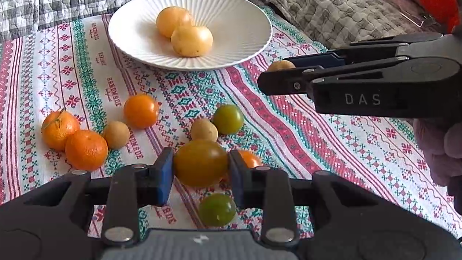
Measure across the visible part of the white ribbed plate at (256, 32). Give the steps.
Actual size ≈ 20.9 cm
Edges: (108, 32), (271, 26)
Apparent size = √((271 - 108)² + (32 - 26)²) = 163 px
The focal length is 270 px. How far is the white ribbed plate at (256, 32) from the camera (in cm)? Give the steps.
Distance from the camera = focal length · actual size / apparent size = 270 · 20.9 / 163 = 34.6 cm
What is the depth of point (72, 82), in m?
0.304
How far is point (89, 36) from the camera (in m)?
0.381
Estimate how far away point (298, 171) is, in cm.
23.4
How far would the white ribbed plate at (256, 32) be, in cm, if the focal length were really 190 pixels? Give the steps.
Distance from the camera = focal length · actual size / apparent size = 190 · 20.9 / 163 = 24.4 cm
